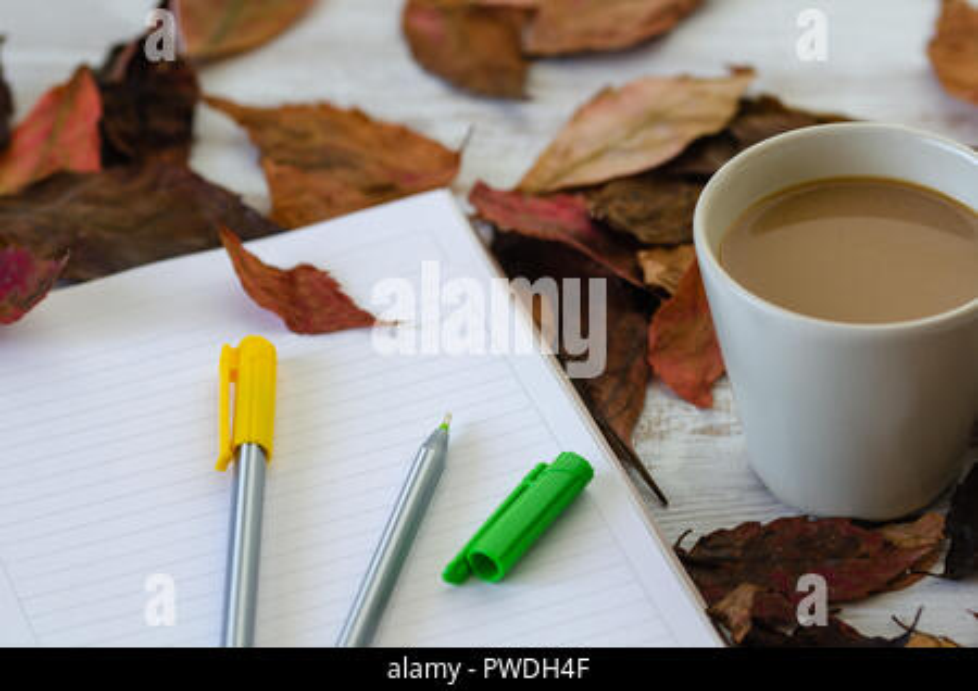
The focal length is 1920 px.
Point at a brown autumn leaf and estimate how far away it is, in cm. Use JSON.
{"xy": [811, 555], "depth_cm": 49.0}
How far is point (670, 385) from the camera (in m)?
0.544
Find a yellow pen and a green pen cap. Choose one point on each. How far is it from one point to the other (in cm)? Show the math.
Yellow pen: pixel (246, 474), depth ≈ 49.0 cm
Green pen cap: pixel (520, 520), depth ≈ 47.4 cm
Difference across the image ≈ 7.0 cm
Depth difference = 49.0 - 47.4 = 1.6 cm
Total distance = √(difference across the image² + depth difference²) = √(7.0² + 1.6²) = 7.2 cm
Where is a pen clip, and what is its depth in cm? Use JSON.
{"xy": [227, 405], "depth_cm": 51.0}
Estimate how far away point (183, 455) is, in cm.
50.7
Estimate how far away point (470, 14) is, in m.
0.670
